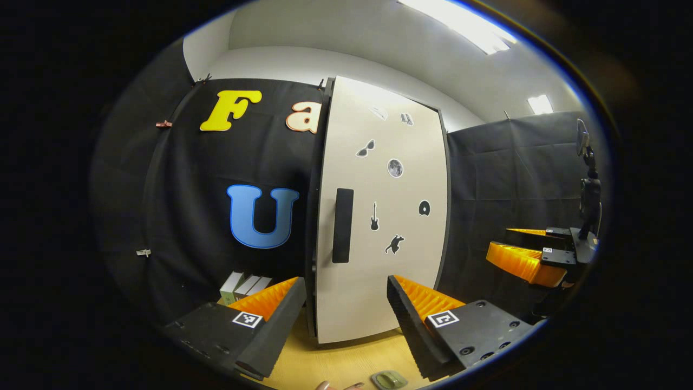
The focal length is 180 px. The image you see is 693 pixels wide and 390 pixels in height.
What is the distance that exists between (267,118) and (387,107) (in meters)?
0.629

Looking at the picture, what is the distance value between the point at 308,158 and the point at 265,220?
0.394 m

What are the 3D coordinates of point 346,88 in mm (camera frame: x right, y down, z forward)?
(4, -345, 398)

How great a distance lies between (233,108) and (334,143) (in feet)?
2.438

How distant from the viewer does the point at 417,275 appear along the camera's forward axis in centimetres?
39.2

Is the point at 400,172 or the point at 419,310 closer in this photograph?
the point at 419,310

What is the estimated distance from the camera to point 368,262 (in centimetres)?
35.8

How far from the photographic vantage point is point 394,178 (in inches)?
15.66

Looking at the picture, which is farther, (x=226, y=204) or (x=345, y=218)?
(x=226, y=204)

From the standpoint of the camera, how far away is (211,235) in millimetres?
588

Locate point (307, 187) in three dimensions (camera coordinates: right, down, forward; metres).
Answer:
(-0.181, -0.053, 0.804)

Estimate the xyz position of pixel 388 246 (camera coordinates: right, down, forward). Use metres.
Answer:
(0.099, 0.130, 0.376)

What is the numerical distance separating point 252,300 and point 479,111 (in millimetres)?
3432

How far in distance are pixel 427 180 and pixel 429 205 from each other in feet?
0.249

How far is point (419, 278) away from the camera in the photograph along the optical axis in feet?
1.290

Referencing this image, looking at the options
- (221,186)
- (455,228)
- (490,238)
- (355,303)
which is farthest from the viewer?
(455,228)

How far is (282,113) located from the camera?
0.777 metres

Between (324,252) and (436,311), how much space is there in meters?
0.281

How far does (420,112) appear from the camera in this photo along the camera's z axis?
0.453 metres

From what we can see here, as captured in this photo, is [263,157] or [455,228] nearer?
[263,157]

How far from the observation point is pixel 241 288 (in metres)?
0.364

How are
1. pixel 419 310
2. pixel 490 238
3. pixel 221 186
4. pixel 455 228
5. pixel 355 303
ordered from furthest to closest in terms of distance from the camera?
1. pixel 455 228
2. pixel 490 238
3. pixel 221 186
4. pixel 355 303
5. pixel 419 310

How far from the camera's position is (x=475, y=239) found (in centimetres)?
91.2
